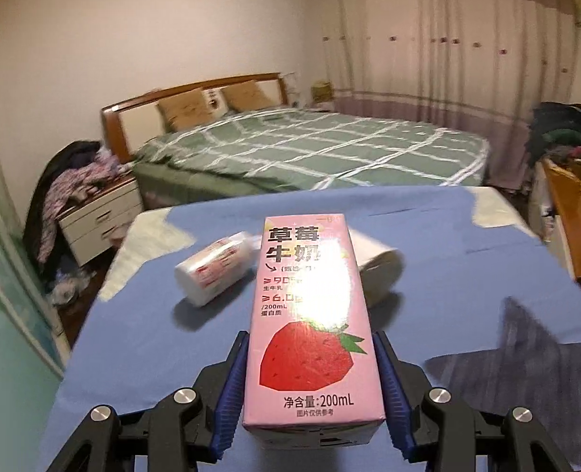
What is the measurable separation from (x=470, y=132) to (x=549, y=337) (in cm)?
295.6

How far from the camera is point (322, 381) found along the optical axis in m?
0.084

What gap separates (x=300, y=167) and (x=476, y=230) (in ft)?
3.057

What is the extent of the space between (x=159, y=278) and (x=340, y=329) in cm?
29.0

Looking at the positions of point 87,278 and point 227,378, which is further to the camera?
point 87,278

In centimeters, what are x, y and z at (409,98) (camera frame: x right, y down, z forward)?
(125.0, -152.1, 273.4)

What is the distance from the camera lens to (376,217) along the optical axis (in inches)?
15.61

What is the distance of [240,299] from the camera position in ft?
0.933

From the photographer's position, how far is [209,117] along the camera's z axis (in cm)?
222.2

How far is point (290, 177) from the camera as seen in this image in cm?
110.6

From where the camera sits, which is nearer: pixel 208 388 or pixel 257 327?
pixel 208 388

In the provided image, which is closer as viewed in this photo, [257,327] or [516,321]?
[257,327]

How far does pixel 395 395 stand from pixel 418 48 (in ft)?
11.045

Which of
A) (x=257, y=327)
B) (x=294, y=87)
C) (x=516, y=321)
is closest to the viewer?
(x=257, y=327)

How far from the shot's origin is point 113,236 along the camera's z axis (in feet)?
5.459

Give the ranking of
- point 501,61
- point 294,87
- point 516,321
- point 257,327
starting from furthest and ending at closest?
point 294,87 > point 501,61 > point 516,321 > point 257,327

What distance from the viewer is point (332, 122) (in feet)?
7.329

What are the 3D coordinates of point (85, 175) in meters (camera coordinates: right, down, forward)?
(-1.293, -0.420, 1.493)

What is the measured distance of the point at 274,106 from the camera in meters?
2.746

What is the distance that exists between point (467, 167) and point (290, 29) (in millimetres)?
2749

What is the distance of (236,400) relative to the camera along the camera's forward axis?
8.0 cm

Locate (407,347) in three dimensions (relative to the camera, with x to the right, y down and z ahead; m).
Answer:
(0.097, 0.091, 0.217)

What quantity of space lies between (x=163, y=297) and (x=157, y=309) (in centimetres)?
2.0
